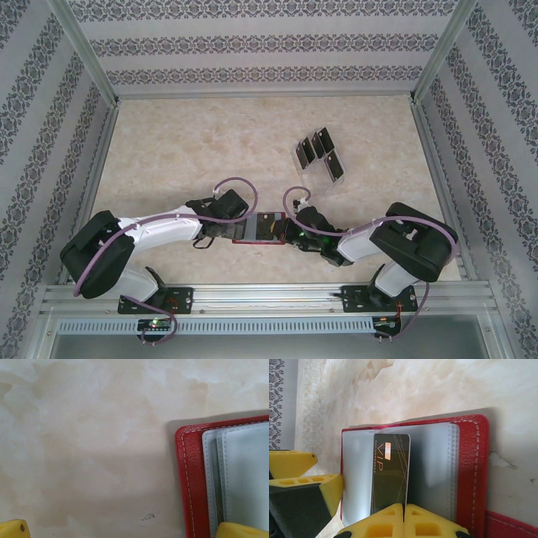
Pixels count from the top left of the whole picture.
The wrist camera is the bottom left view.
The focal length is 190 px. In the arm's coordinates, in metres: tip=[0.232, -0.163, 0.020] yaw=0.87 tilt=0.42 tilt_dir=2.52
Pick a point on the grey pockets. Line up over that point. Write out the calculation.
Grey pockets: at (249, 474)
Where the gripper would land: (123, 522)
Gap right in the image ≈ 0.061 m
Gap up in the image ≈ 0.028 m
Image right, in the arm's axes = (cos(yaw), sin(yaw)) = (cos(0.87), sin(0.87)) = (0.645, 0.764)
Image up, in the arm's axes = (-sin(yaw), cos(yaw)) = (-0.764, 0.645)
Move = gap right · image right + gap up · image up = 0.061 · (0.645, 0.764) + 0.028 · (-0.764, 0.645) = (0.018, 0.065) m
Goal = tip + move = (0.232, -0.163) + (0.018, 0.065) = (0.250, -0.098) m
Length of the move = √(0.018² + 0.065²) = 0.067 m
Lined up before moving (within 0.02 m)? 0.067 ≥ 0.02, so no
